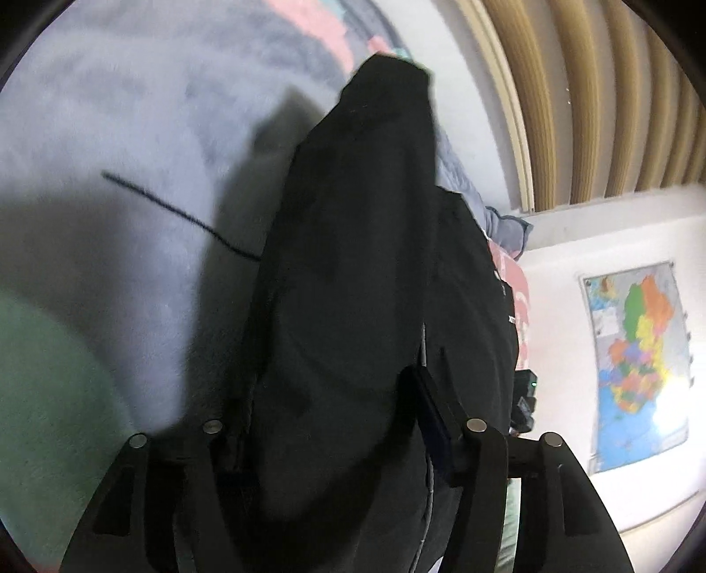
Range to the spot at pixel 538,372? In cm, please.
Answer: Estimated at 93.5 cm.
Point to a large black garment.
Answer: 353,287
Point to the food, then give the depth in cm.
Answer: The camera can't see the food from here.
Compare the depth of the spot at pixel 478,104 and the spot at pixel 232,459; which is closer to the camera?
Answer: the spot at pixel 232,459
